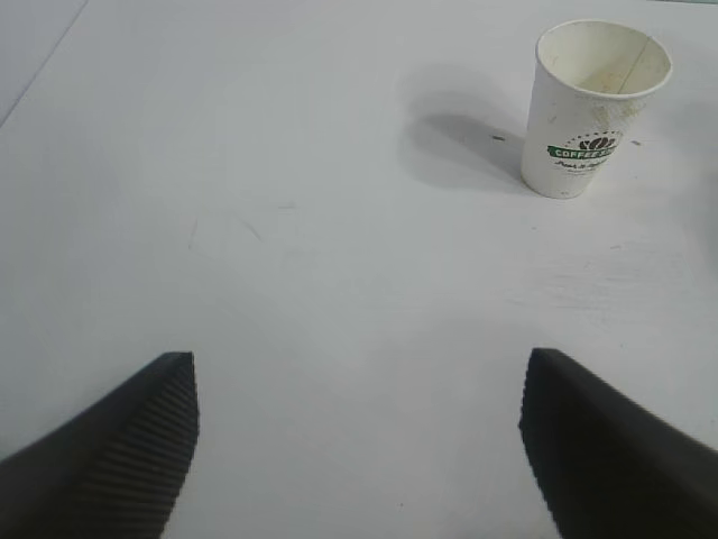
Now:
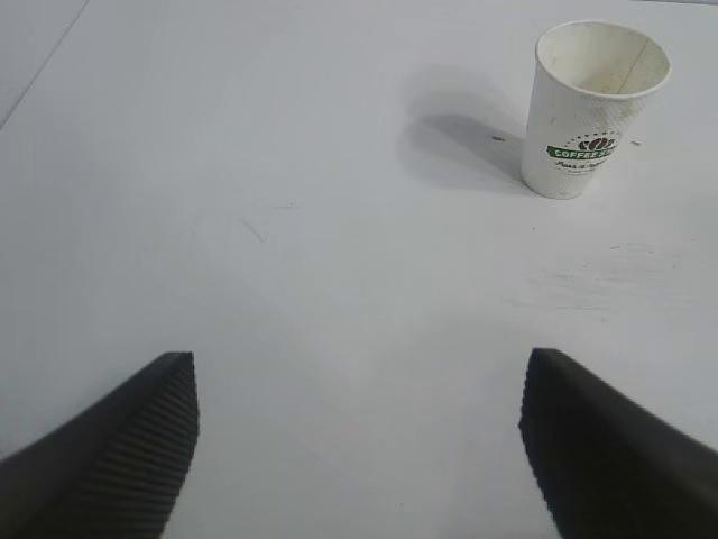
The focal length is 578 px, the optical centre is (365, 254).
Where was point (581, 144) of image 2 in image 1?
[582, 143]
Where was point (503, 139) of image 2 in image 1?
[503, 139]
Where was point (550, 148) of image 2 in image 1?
[550, 148]
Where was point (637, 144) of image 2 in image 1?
[638, 144]
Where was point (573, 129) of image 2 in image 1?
[574, 129]
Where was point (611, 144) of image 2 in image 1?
[612, 143]
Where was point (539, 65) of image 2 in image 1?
[539, 65]
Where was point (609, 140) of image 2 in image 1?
[610, 140]
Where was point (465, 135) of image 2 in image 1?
[465, 134]
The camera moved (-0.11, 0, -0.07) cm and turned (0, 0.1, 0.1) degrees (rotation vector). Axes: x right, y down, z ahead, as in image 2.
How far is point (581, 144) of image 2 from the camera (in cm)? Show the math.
Match in image 1: (582, 143)
Lens distortion: small
With the camera's turn undone = (582, 143) rotated by (0, -0.1, -0.1) degrees = (581, 143)
Shift in y = 143 − 144 = -1 px, too small to triangulate
Depth ≈ 40.2 cm
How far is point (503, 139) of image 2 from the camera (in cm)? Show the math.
Match in image 1: (503, 139)
Lens distortion: small
With the camera's turn undone = (503, 139) rotated by (0, -0.1, -0.1) degrees = (502, 139)
Shift in x = 502 − 503 = -1 px, too small to triangulate
Depth ≈ 50.2 cm
